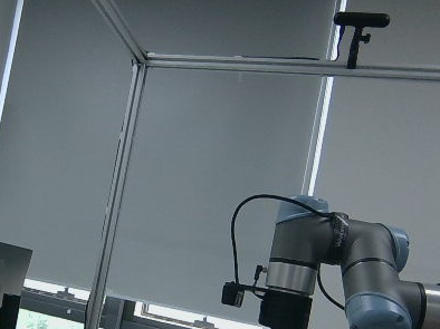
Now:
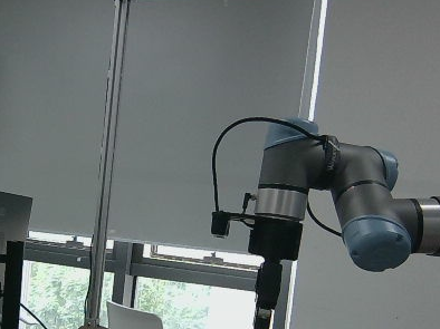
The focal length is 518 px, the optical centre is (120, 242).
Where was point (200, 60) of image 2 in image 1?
[207, 128]
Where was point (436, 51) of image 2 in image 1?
[436, 142]
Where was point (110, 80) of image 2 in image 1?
[121, 142]
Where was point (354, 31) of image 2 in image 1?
[358, 115]
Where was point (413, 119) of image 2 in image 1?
[412, 205]
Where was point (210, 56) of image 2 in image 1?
[217, 125]
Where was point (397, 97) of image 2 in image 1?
[396, 182]
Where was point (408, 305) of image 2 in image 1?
out of view
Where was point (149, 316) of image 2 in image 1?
out of view
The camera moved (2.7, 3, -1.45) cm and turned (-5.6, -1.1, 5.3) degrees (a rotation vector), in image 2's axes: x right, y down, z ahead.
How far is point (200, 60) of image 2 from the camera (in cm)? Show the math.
Match in image 1: (207, 128)
Lens distortion: small
Corrected for the turn = (207, 128) rotated by (5.6, 1.1, -5.3) degrees = (206, 65)
Shift in x = 206 - 200 = 6 px, too small to triangulate
Depth ≈ 254.1 cm
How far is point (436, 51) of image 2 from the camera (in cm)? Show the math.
Match in image 1: (436, 142)
Lens distortion: small
Corrected for the turn = (436, 142) rotated by (5.6, 1.1, -5.3) degrees = (445, 56)
Shift in x = 445 - 436 = 9 px, too small to triangulate
Depth ≈ 215.5 cm
